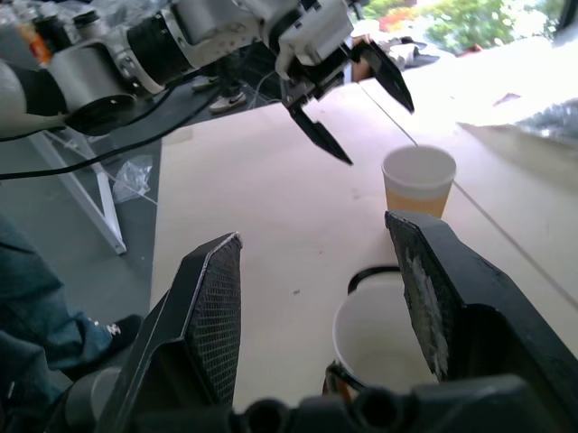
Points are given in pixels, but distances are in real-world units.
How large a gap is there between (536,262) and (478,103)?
332mm

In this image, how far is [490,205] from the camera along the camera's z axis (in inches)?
15.93

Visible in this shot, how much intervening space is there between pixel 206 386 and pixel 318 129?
285mm

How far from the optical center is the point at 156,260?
415mm

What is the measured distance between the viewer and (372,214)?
1.375 ft

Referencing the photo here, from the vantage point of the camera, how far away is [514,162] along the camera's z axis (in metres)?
0.458

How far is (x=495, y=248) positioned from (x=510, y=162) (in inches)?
6.44

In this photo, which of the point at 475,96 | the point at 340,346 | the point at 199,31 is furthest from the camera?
the point at 475,96

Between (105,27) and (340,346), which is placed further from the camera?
(105,27)

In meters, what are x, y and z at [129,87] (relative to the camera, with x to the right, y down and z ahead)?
(-0.147, -0.123, 0.337)

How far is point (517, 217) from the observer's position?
386mm

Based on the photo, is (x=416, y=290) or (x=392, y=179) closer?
(x=416, y=290)

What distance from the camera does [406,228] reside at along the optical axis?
0.083 metres

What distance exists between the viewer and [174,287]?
72mm

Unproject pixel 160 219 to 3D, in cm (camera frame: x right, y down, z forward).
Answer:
(-16.4, 0.5, 47.0)

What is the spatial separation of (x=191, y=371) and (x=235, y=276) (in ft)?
0.112

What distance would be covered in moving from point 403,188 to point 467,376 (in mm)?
291

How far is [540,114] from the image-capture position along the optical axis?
490mm

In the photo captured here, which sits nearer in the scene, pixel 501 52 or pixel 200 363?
pixel 200 363

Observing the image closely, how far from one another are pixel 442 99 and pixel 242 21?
0.430 meters

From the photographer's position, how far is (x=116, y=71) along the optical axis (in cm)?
32.6

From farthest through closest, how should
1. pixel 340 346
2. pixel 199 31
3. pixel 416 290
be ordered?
pixel 199 31 > pixel 340 346 > pixel 416 290

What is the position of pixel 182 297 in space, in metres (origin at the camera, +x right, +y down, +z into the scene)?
(-0.020, 0.016, 0.069)
